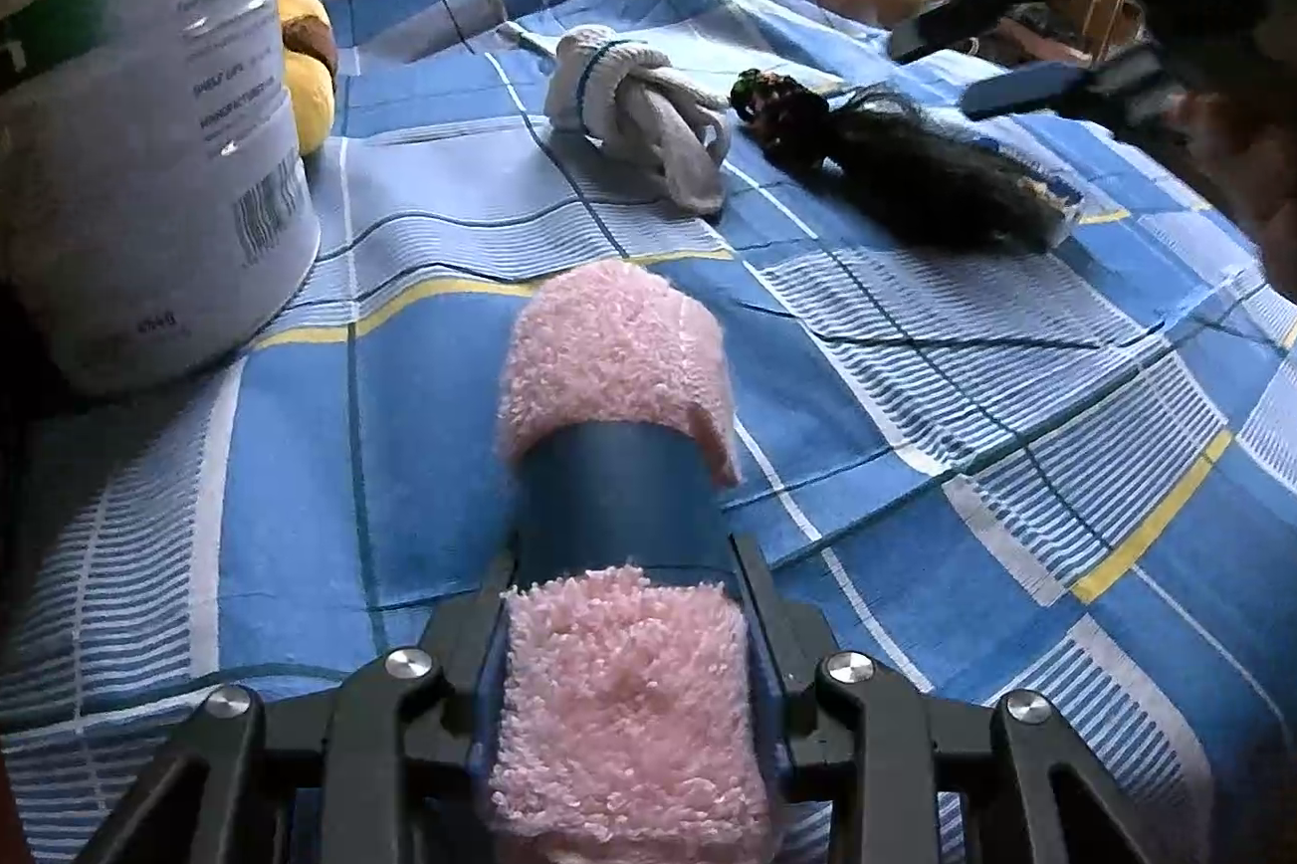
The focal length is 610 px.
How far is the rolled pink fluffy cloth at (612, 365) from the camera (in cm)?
12.0
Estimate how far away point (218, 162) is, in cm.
13.4
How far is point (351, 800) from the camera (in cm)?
4.8
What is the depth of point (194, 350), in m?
0.152
